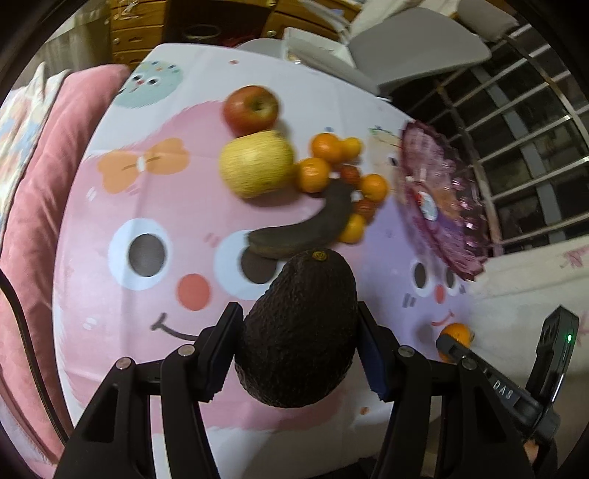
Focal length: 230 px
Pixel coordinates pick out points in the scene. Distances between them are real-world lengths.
| the spot at [121, 143] ↔ the spot at [263, 404] distance | 32.8 centimetres |
| dark avocado (x, y) | [298, 328] |
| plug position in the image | not found |
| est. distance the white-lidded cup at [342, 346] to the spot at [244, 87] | no white-lidded cup in view |
| range the spot at [217, 231] to the spot at [415, 334] | 30.2 centimetres |
